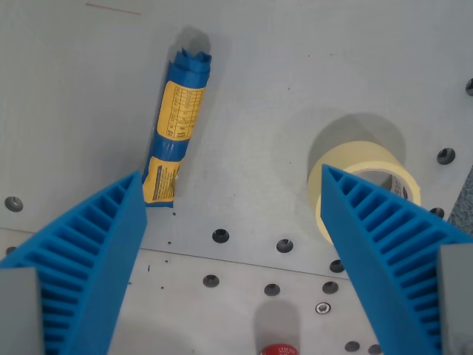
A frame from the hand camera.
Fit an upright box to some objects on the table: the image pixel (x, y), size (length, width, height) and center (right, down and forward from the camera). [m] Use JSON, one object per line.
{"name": "blue and yellow tube", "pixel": [187, 78], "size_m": [0.145, 0.032, 0.036], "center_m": [-0.056, -0.040, 0.398]}

